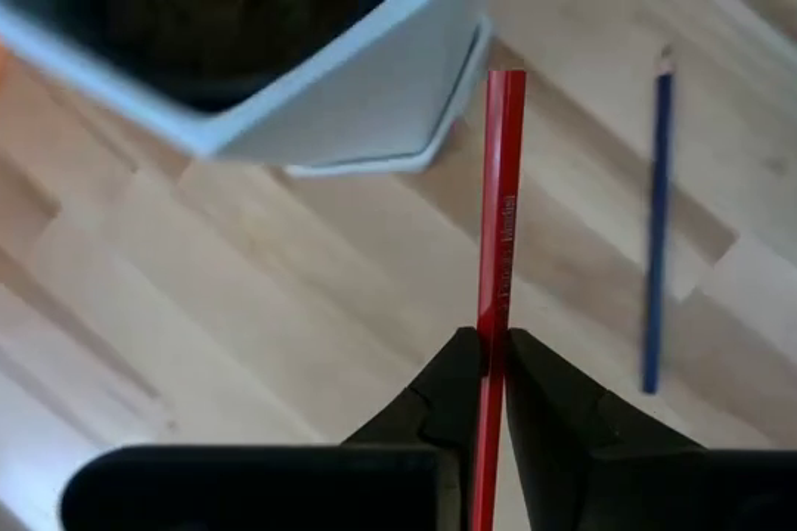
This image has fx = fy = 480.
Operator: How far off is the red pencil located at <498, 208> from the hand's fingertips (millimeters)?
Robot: Approximately 34 mm
